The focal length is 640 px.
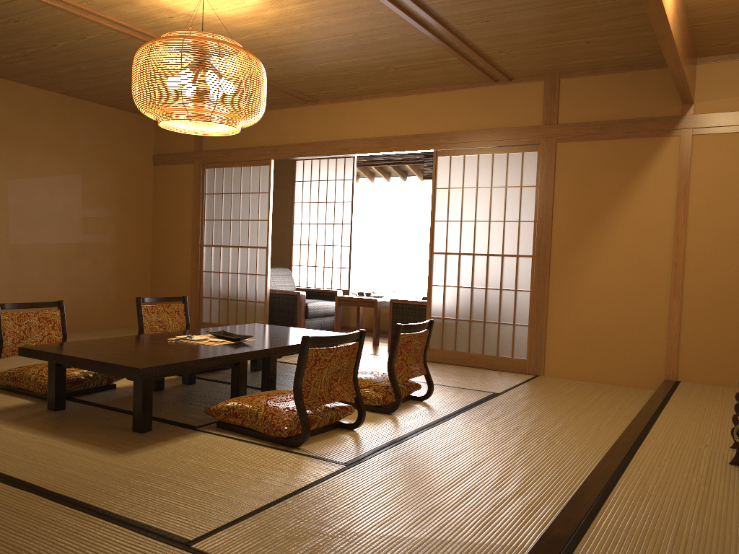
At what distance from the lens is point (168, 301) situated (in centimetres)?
531

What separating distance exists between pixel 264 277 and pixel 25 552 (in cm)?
794

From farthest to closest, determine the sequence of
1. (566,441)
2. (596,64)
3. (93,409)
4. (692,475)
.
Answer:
(596,64) → (93,409) → (566,441) → (692,475)

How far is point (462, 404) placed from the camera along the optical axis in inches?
164

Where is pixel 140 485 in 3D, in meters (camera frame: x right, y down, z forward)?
(-0.90, 0.77, 2.51)

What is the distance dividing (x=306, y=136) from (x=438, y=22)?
8.58 feet

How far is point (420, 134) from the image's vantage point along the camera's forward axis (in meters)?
5.88

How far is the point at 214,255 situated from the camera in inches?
434

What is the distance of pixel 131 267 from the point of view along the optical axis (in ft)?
24.7

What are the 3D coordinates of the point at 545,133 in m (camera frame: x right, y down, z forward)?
(1.45, -1.29, 5.30)

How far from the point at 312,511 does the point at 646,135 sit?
402 cm

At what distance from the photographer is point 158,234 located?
303 inches

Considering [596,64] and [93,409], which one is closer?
[93,409]

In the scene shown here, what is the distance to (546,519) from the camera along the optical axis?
2.33m

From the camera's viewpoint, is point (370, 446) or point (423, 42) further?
point (423, 42)

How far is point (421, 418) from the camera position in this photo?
12.3 feet

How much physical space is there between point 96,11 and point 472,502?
391cm

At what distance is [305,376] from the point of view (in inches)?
121

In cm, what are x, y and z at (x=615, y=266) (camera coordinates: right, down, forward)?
(195, -18, 505)

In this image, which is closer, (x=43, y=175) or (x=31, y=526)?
(x=31, y=526)

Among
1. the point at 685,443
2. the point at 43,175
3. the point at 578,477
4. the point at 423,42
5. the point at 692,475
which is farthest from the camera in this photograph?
the point at 43,175

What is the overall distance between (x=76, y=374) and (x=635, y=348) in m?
4.02

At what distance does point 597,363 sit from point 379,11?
3139 millimetres
